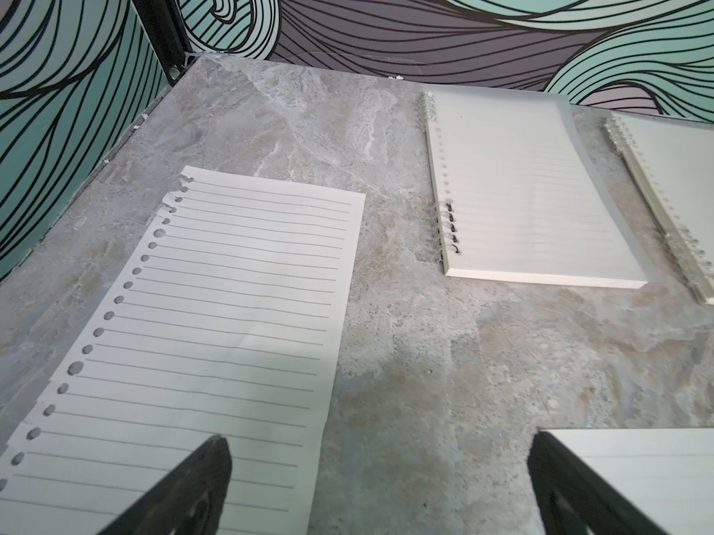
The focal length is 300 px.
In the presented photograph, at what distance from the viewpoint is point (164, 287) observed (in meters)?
0.199

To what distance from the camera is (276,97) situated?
316 mm

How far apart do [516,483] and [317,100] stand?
0.334 metres

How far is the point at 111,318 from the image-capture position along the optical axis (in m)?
0.189

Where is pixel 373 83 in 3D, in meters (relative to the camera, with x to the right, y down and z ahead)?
(0.019, -0.189, 0.331)

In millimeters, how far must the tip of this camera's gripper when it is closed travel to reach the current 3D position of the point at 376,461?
64

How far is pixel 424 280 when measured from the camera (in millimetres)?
197

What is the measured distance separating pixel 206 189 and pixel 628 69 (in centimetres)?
47.0

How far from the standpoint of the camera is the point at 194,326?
18.4 cm

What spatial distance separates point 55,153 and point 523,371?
0.378m

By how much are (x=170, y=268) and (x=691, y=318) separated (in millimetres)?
343

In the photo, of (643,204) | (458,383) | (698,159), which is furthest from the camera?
(698,159)

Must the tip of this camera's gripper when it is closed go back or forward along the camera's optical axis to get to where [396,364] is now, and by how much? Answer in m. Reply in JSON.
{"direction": "forward", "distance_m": 0.075}

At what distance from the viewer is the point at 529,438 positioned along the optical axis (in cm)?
14.8

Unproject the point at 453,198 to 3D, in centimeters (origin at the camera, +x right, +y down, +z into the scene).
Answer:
(7.5, -5.0, 22.9)

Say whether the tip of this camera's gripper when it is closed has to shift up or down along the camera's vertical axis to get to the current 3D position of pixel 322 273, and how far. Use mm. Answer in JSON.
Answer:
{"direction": "up", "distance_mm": 48}

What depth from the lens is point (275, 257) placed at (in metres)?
0.210

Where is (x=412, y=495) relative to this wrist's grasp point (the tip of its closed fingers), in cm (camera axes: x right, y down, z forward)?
(1.9, 4.9, 4.4)

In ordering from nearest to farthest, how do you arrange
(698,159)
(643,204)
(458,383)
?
1. (458,383)
2. (643,204)
3. (698,159)

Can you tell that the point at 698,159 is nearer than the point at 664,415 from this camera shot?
No

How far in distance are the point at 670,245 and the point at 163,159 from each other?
0.408m

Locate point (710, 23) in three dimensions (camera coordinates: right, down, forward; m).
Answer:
(0.372, -0.241, 0.291)

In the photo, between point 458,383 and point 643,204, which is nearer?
point 458,383

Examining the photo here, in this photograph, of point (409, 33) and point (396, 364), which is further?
point (409, 33)

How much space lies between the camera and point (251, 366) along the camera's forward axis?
171mm

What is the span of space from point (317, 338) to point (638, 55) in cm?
45.6

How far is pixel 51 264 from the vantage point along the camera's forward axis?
0.695 feet
